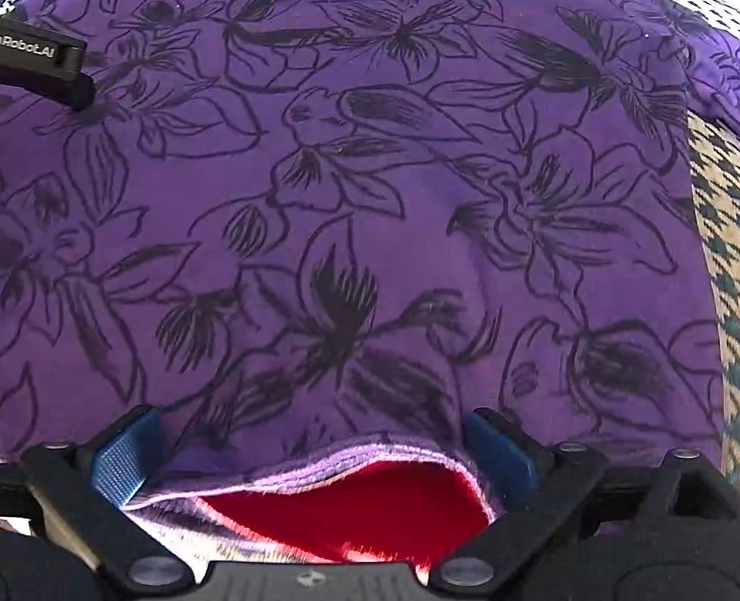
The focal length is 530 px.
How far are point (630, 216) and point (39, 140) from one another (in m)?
0.280

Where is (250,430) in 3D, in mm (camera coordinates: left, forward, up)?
(36, 155, -40)

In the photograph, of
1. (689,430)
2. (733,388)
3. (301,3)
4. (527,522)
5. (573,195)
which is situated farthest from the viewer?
(301,3)

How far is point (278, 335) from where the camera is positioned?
171 mm

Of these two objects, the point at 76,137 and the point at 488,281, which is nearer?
the point at 488,281

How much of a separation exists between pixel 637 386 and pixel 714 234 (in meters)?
0.115

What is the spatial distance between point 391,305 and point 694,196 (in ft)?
0.586

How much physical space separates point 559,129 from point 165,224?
18.5cm

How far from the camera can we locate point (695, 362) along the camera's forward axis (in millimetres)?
163

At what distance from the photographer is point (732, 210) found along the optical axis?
229 mm

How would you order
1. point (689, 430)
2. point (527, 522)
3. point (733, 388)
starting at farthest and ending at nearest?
1. point (733, 388)
2. point (689, 430)
3. point (527, 522)

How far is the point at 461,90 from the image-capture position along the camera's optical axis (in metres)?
0.250

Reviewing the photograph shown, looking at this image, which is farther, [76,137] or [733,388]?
[76,137]

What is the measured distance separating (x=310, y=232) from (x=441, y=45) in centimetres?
15.6

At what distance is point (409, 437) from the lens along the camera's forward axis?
15.3 cm

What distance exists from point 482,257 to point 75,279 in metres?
0.153

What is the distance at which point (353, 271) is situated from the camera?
7.29 inches

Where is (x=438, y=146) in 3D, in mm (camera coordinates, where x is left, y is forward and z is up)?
(-31, 223, 67)

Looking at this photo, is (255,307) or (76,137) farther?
(76,137)

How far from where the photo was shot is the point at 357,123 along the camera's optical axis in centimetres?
22.9

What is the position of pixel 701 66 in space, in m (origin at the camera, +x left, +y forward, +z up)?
(-0.214, 0.261, 0.144)

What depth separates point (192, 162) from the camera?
213mm

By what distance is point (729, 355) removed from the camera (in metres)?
0.182
